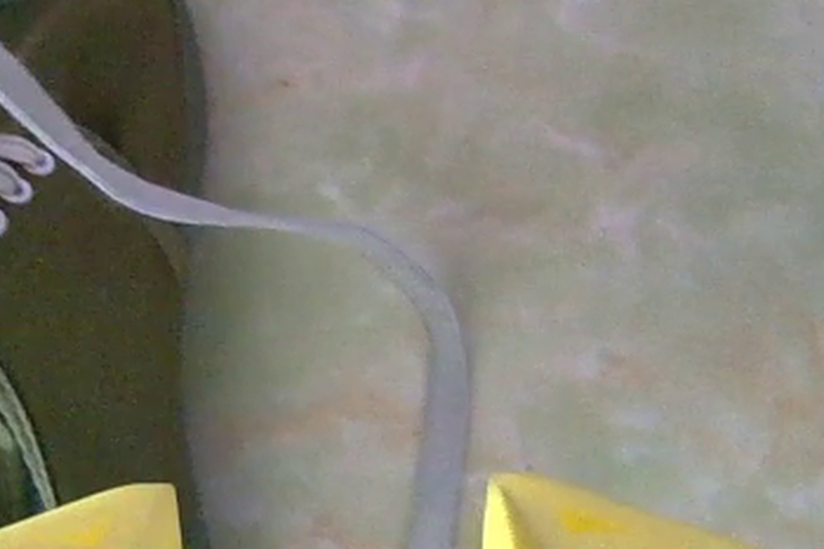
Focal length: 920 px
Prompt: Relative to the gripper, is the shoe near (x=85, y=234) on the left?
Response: Yep

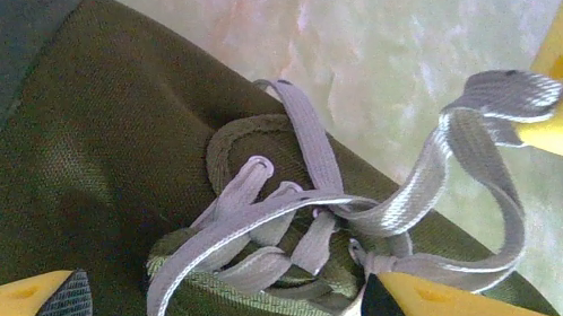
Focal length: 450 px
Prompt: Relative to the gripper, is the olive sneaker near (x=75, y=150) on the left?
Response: Yep

